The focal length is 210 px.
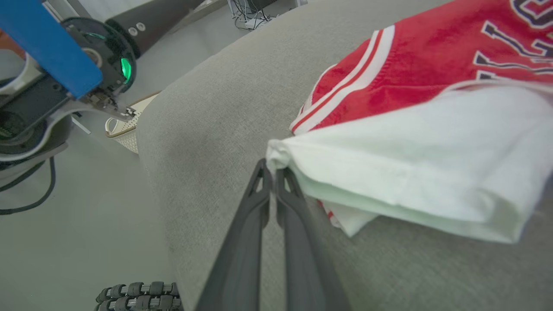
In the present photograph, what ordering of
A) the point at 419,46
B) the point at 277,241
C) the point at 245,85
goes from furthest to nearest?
the point at 245,85
the point at 419,46
the point at 277,241

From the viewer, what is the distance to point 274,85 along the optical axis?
0.236m

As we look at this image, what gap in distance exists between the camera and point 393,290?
0.325 feet

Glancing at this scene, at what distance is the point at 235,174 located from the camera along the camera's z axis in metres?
0.175

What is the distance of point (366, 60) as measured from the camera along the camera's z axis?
17.2cm

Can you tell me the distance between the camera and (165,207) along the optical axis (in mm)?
178

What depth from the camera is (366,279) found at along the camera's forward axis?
0.106 meters

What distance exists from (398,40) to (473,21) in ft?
0.173

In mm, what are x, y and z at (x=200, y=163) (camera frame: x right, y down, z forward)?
(-70, 10, 196)

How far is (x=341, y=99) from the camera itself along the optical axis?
163 millimetres

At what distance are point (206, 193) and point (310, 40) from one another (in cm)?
24.6

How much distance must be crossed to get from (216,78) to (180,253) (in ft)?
0.730

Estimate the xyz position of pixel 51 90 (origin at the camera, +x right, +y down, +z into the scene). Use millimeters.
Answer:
(-129, -35, 115)

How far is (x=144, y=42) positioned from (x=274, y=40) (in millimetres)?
197

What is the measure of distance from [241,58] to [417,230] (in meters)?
0.297

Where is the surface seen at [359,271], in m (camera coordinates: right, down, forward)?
(0.043, 0.062, 0.108)

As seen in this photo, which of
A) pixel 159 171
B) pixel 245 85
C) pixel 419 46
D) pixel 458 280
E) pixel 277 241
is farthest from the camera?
pixel 245 85

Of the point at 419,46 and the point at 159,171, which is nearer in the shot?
the point at 419,46

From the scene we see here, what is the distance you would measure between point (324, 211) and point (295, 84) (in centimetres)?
14.6

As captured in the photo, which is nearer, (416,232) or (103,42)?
(416,232)

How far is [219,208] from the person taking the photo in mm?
160

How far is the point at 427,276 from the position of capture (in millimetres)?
98
